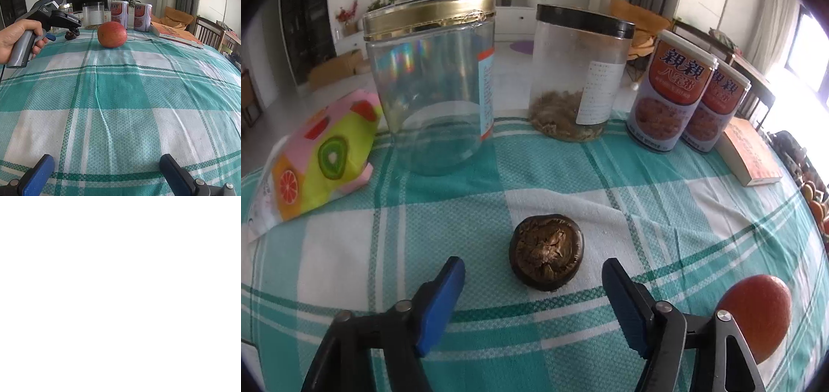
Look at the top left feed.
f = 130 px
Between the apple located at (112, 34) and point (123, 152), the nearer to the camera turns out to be point (123, 152).
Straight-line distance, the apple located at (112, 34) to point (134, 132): 212mm.
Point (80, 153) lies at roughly 104mm from the camera.
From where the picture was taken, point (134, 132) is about 125mm away.
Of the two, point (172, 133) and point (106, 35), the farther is point (106, 35).
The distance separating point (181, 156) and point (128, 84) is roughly 120mm.
